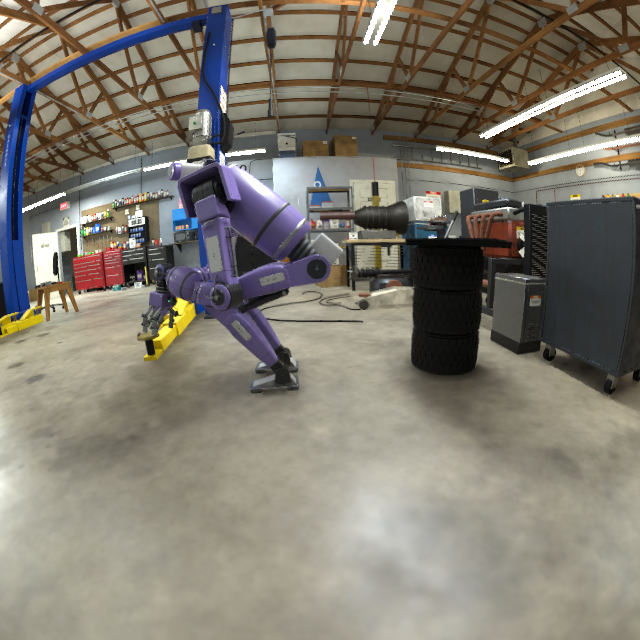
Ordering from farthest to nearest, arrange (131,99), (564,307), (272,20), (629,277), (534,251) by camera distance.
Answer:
(131,99) → (272,20) → (534,251) → (564,307) → (629,277)

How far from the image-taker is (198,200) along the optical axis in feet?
2.990

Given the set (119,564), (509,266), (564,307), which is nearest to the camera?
(119,564)

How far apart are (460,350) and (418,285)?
0.338m

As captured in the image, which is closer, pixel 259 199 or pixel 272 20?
pixel 259 199

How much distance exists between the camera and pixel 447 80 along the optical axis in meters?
4.526

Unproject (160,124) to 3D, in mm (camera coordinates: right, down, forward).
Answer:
(-3905, -4787, 5524)

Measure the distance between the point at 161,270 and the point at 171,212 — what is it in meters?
7.191

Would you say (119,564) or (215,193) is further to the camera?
(215,193)

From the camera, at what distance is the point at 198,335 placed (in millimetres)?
2085

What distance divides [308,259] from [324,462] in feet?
2.307

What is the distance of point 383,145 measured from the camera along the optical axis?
6.879 metres

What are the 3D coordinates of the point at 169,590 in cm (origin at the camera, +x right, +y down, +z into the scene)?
(-28.4, 51.0, 34.9)

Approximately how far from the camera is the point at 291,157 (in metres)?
6.031

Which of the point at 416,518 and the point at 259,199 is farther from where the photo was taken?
the point at 259,199

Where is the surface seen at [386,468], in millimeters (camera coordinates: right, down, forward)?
(178, 398, 723)

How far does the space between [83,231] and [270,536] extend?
379.41 inches

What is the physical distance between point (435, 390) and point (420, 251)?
585mm

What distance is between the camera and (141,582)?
34.9cm

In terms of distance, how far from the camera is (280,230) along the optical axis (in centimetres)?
108.7

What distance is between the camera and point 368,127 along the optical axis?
21.843 feet

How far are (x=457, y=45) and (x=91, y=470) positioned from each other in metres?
7.362

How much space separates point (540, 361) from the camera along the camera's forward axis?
1.273 m
